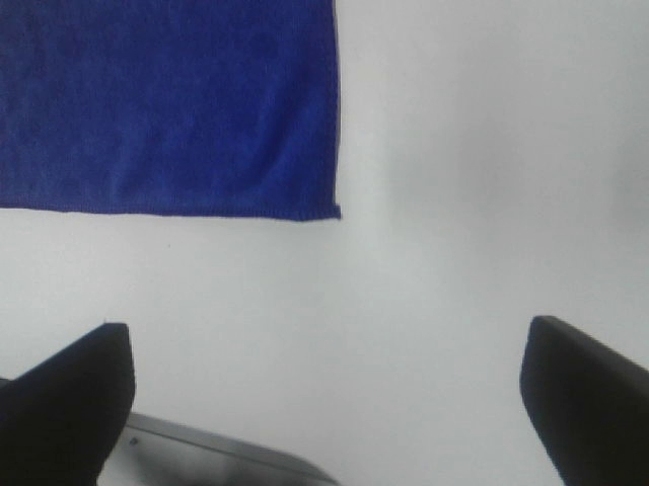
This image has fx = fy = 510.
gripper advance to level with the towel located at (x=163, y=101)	13.2cm
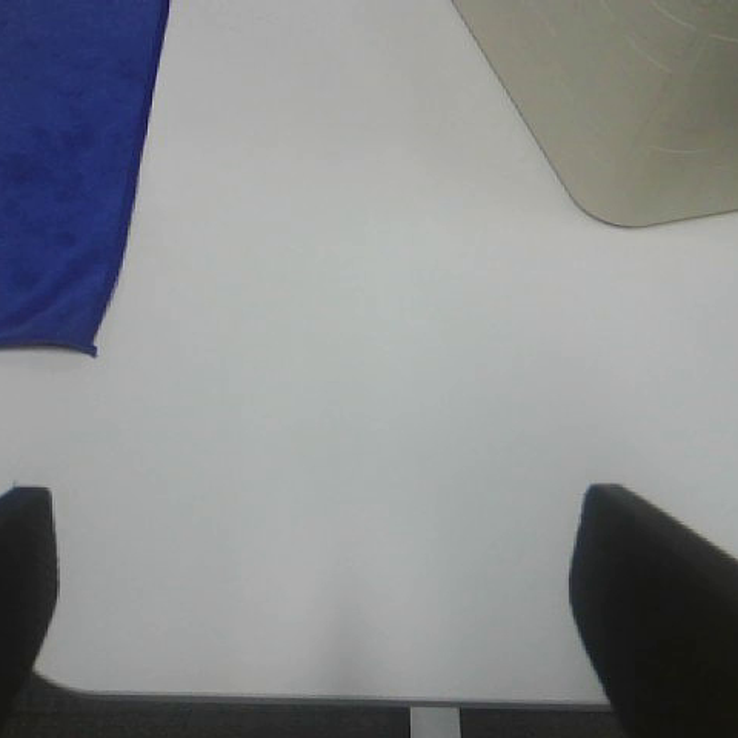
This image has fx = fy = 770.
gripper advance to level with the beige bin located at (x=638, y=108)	28.5cm
